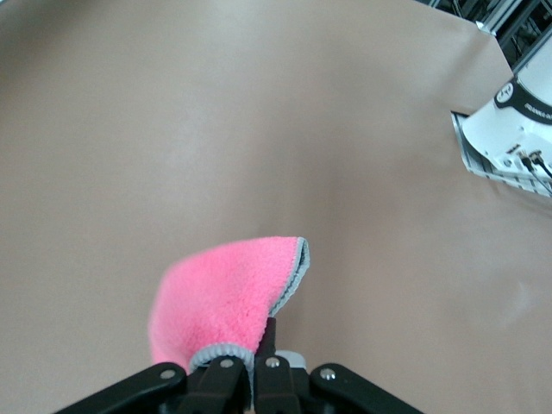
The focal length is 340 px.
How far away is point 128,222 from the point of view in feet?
1.436

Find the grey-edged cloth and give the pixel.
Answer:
(226, 304)

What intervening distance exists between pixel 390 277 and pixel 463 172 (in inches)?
13.42

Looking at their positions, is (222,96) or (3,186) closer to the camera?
(3,186)

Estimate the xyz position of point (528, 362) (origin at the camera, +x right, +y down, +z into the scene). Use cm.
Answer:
(35.8, 21.8, 47.6)

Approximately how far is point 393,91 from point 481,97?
0.294 metres

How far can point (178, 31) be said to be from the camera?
704mm

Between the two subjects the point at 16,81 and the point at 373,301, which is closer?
the point at 373,301

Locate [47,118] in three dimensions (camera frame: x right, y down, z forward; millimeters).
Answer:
(-345, -138, 495)

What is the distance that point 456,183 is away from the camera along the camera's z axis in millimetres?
662

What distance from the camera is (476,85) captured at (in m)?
0.930

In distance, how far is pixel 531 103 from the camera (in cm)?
62.5

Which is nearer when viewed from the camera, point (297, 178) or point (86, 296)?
point (86, 296)

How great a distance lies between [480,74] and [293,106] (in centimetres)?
68.0

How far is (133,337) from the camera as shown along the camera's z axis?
1.195 ft

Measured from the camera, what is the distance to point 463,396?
1.389 feet

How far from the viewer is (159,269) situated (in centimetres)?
41.4

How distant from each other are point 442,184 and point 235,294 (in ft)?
1.992
